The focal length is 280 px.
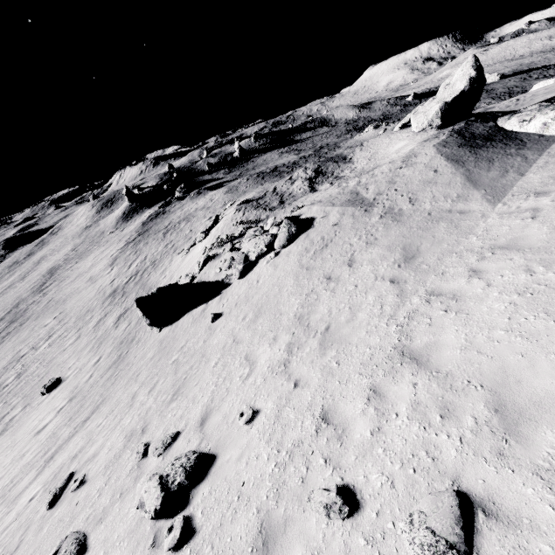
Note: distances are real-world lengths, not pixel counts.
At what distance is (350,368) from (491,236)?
5681 millimetres

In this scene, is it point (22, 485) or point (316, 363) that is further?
point (22, 485)

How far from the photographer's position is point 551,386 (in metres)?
3.96

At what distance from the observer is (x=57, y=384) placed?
19.3 m

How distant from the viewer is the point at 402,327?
676 centimetres

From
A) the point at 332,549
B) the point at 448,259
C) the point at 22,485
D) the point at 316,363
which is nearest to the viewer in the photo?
the point at 332,549

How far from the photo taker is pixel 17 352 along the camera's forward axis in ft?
96.9

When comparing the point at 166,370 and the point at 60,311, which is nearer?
the point at 166,370

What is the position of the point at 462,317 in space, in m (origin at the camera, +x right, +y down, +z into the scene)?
(3.94, 0.85, 5.95)

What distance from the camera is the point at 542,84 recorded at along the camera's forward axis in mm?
35681

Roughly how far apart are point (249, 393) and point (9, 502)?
36.4 ft

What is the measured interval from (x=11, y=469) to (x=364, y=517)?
17123 mm

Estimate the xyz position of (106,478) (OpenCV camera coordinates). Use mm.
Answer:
(-5103, 5982, 8313)

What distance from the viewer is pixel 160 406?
10.00 meters

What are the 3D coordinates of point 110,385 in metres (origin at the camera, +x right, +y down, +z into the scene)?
(-8.69, 5.59, 14.53)

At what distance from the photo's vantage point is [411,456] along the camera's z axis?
424cm

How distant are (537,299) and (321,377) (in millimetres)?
4612

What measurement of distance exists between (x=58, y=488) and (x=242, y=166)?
80006mm

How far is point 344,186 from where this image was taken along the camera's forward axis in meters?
19.1

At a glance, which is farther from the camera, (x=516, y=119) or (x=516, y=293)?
(x=516, y=119)

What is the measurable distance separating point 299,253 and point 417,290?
634 cm

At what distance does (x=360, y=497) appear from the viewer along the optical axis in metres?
4.16

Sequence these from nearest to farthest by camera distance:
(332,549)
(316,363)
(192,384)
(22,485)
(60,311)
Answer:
1. (332,549)
2. (316,363)
3. (192,384)
4. (22,485)
5. (60,311)
